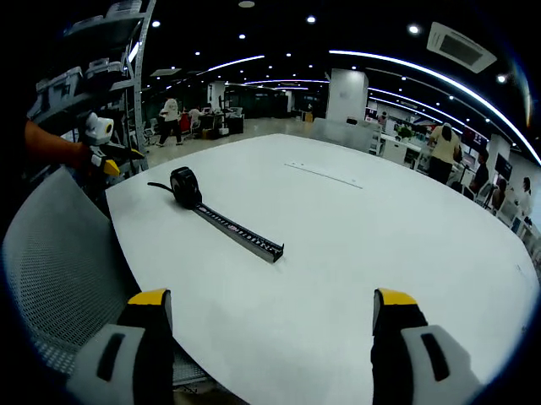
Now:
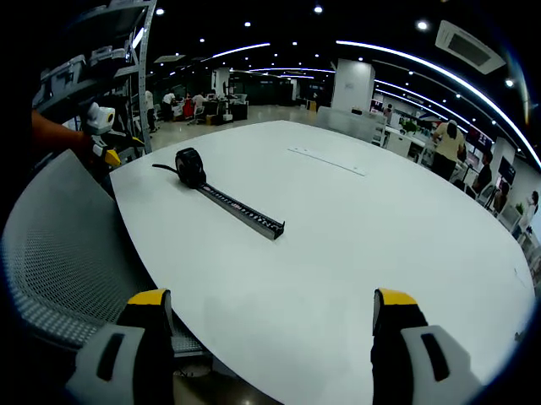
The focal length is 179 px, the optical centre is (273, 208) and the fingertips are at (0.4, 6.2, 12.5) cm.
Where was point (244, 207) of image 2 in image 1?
[242, 229]
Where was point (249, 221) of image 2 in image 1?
[247, 244]
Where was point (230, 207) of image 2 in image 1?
[227, 229]
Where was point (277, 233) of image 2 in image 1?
[276, 256]
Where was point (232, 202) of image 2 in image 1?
[229, 224]
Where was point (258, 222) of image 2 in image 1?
[256, 244]
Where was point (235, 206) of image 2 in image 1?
[232, 228]
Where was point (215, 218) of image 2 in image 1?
[212, 240]
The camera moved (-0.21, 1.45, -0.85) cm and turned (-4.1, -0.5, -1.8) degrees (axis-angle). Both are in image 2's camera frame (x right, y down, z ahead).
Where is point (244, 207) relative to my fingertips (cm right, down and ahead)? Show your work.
Match in image 1: (242, 229)
Lens distortion: small
Corrected for the turn = (242, 229) rotated by (4.1, 0.5, 1.8) degrees = (243, 215)
Shift in y = 215 - 207 = 8 px, too small to triangulate
Depth ≈ 32.7 cm
Right of the camera = (x - centre x) × depth / focal length = (244 - 273) × 32.7 / 179 = -5.3 cm
Down from the camera = (y - centre y) × depth / focal length = (207 - 208) × 32.7 / 179 = -0.2 cm
Offset = (right, down, depth) - fingertips = (-5.3, -0.2, 32.7) - (0.4, 6.2, 12.5) = (-5.7, -6.4, 20.2) cm
Between the fingers? no
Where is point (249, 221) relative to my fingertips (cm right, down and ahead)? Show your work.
Match in image 1: (247, 244)
Lens distortion: small
Corrected for the turn = (247, 244) rotated by (4.1, 0.5, 1.8) degrees = (248, 230)
Shift in y = 230 - 221 = 9 px, too small to triangulate
Depth ≈ 30.1 cm
Right of the camera = (x - centre x) × depth / focal length = (249 - 273) × 30.1 / 179 = -4.0 cm
Down from the camera = (y - centre y) × depth / focal length = (221 - 208) × 30.1 / 179 = 2.2 cm
Offset = (right, down, depth) - fingertips = (-4.0, 2.2, 30.1) - (0.4, 6.2, 12.5) = (-4.4, -4.0, 17.6) cm
Between the fingers? no
